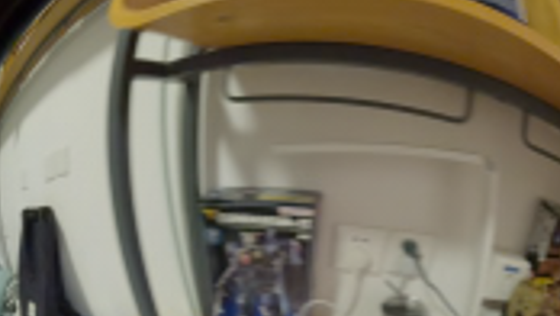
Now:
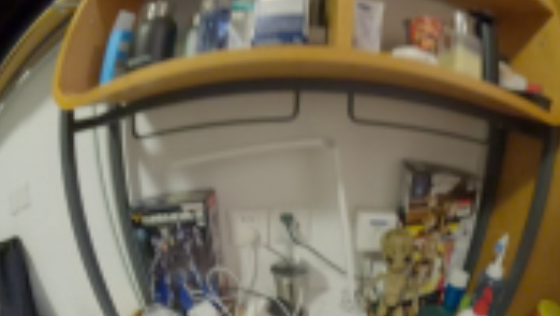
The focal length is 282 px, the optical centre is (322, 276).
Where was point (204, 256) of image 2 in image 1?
[299, 279]
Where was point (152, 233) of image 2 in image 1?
[230, 238]
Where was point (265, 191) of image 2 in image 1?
[388, 208]
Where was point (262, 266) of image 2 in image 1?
[365, 300]
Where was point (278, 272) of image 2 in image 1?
[389, 312]
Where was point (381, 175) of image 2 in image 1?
[518, 213]
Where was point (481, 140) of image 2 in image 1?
out of view
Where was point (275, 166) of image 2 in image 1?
[406, 178]
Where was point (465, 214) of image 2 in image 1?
out of view
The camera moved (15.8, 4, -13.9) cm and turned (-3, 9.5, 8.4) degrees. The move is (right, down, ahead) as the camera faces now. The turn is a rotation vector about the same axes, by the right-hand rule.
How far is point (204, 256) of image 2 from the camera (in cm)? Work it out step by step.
Same point in image 1: (299, 279)
Lens distortion: too large to triangulate
Estimated depth ~ 64.3 cm
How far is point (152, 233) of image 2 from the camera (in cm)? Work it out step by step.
Same point in image 1: (230, 238)
Lens distortion: too large to triangulate
Estimated depth ~ 58.9 cm
